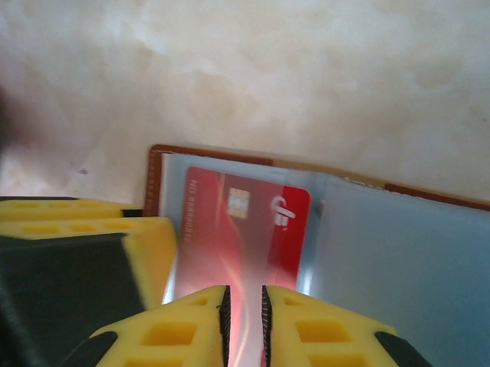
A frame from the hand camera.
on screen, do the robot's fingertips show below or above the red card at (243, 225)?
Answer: below
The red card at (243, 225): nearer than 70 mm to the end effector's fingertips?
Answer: yes
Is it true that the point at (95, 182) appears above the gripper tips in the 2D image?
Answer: yes
